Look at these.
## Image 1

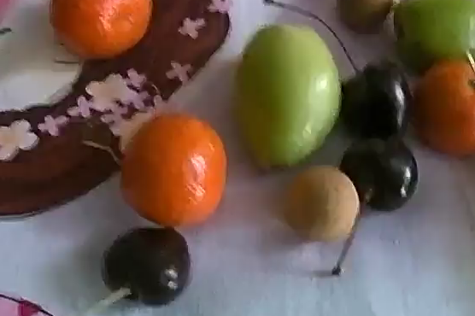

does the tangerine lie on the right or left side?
Right.

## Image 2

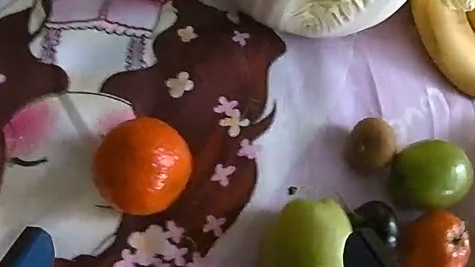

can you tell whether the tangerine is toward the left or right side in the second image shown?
Left.

